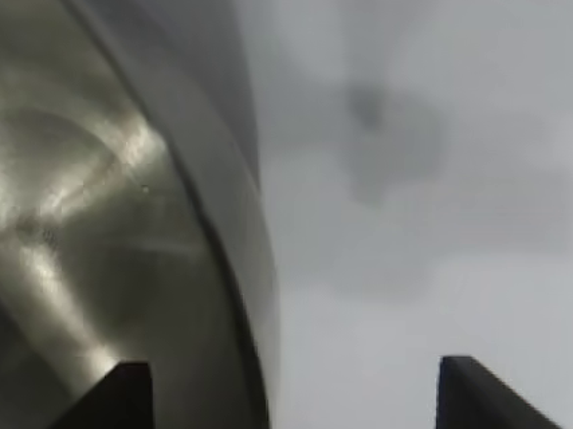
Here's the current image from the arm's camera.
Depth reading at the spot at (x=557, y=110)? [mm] about 139 mm
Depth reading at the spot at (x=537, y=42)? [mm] about 138 mm
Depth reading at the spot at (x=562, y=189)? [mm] about 142 mm
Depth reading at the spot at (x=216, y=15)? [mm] about 153 mm
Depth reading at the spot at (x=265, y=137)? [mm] about 156 mm
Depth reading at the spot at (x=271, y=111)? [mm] about 155 mm
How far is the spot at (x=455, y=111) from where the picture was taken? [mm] about 144 mm
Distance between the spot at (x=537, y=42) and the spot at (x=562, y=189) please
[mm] about 30 mm
